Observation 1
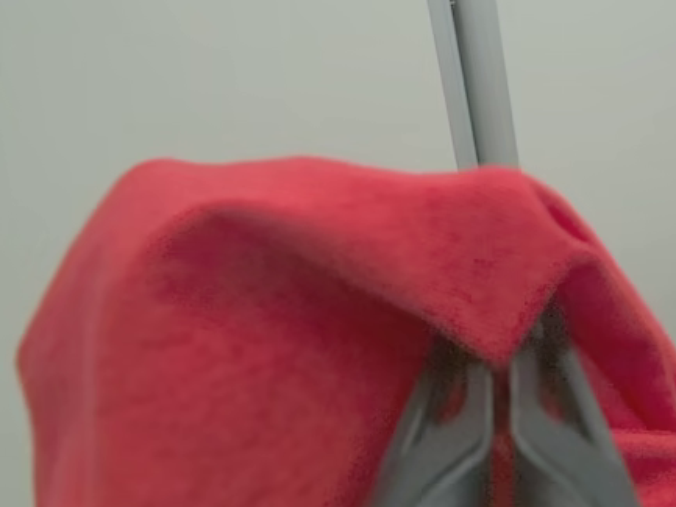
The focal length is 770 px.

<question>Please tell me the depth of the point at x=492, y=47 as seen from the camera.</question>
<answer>About 738 mm.</answer>
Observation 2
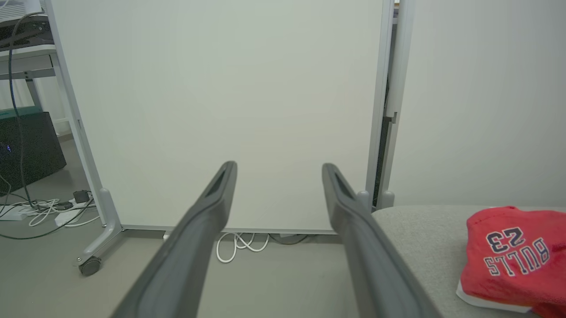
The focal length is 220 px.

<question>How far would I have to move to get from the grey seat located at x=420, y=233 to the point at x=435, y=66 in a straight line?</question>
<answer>That's roughly 473 mm.</answer>
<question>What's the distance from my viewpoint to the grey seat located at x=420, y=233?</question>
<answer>359 mm.</answer>
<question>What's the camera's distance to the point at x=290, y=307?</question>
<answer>610 mm.</answer>
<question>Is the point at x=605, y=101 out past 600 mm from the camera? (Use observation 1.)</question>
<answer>Yes</answer>
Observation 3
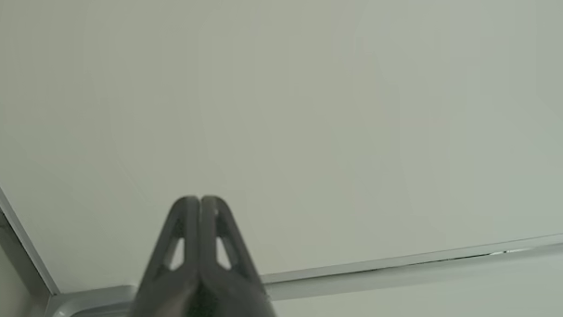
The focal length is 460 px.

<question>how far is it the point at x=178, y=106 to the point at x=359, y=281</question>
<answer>I get 522 mm.</answer>
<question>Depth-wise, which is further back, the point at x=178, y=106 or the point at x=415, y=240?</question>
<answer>the point at x=415, y=240</answer>
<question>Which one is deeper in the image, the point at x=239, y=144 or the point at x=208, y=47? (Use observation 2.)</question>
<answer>The point at x=239, y=144 is further.</answer>
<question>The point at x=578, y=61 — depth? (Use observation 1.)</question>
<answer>776 mm from the camera.</answer>
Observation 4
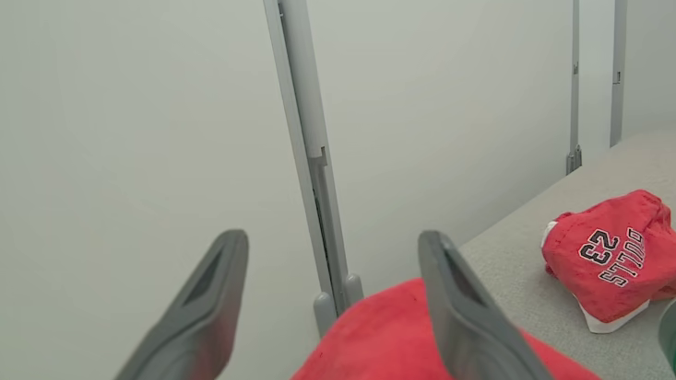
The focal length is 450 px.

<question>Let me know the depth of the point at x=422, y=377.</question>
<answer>110 mm or so.</answer>
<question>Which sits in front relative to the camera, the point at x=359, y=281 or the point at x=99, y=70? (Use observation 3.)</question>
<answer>Should be the point at x=99, y=70.</answer>
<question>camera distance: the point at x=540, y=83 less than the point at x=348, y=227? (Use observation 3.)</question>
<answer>Yes</answer>
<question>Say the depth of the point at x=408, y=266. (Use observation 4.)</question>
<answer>986 mm.</answer>
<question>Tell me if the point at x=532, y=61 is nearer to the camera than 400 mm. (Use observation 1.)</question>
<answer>No</answer>
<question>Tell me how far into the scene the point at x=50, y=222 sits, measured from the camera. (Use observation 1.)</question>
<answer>It's 584 mm away.</answer>
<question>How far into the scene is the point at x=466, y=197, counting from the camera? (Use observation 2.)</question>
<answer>Roughly 705 mm from the viewpoint.</answer>
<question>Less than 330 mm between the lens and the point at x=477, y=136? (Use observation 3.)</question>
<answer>No</answer>
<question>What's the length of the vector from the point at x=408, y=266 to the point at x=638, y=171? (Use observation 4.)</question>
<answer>roughly 483 mm</answer>
